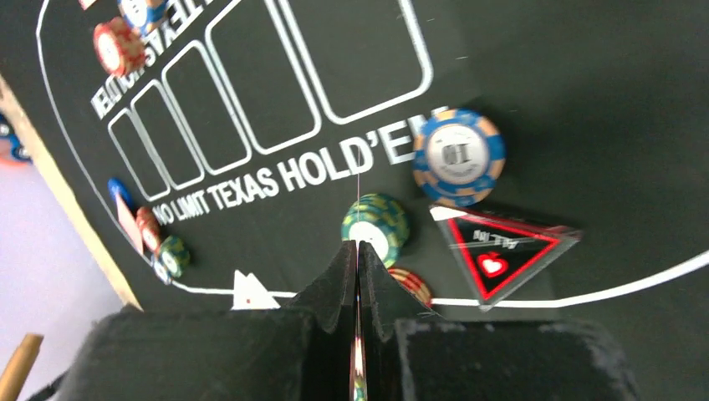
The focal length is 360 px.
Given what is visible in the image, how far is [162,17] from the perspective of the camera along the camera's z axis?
0.260 metres

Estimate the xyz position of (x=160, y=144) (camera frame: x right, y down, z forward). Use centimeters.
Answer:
(-19.6, -6.0, 35.1)

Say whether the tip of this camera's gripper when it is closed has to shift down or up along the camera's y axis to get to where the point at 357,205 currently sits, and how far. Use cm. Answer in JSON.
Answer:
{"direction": "up", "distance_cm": 2.6}

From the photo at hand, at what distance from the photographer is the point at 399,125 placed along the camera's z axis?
0.194 m

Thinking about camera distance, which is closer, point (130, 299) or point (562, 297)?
point (562, 297)

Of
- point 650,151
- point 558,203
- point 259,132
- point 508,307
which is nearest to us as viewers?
point 650,151

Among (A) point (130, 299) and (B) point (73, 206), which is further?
(A) point (130, 299)

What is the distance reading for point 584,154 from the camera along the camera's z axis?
15.1 cm

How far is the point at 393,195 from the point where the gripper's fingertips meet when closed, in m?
0.079

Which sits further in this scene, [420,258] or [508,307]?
[420,258]

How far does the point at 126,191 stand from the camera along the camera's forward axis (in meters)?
0.451

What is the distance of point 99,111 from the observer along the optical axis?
0.399 m

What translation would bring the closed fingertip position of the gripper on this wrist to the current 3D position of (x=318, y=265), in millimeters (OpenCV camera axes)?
(-32, 21, 141)

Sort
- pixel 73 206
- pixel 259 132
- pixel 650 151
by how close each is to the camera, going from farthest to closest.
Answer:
pixel 73 206
pixel 259 132
pixel 650 151

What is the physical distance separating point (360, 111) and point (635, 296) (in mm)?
162

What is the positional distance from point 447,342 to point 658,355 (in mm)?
199

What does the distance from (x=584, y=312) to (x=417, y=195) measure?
10.3 centimetres

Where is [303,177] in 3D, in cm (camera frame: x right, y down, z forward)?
(-4.1, -2.0, 25.5)

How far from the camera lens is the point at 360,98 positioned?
0.658ft

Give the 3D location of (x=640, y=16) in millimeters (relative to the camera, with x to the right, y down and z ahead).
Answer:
(96, -65, 123)

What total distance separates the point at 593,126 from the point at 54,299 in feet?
2.926

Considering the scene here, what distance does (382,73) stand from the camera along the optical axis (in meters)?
0.187

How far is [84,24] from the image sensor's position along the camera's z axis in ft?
1.099

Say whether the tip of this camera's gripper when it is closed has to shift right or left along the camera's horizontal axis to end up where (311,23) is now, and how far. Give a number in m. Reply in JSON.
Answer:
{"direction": "left", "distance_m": 0.025}

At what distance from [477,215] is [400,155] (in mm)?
52

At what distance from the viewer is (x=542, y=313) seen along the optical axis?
19.4 centimetres

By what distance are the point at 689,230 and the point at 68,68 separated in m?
0.544
